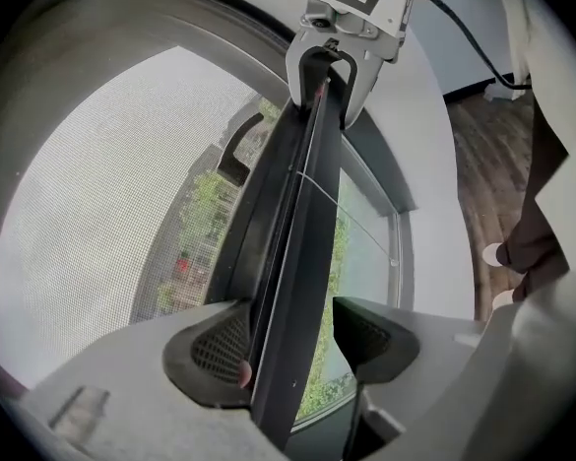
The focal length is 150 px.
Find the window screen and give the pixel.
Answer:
(101,196)

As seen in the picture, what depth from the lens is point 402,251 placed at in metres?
0.720

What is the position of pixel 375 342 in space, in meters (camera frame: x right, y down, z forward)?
(0.043, 0.056, 0.058)

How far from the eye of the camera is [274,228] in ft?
0.348

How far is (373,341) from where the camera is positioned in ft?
0.194

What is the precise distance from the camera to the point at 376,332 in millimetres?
58

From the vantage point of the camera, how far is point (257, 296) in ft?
0.305

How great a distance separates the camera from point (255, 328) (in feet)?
0.280

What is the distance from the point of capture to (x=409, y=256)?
2.236ft

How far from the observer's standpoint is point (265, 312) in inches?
3.51
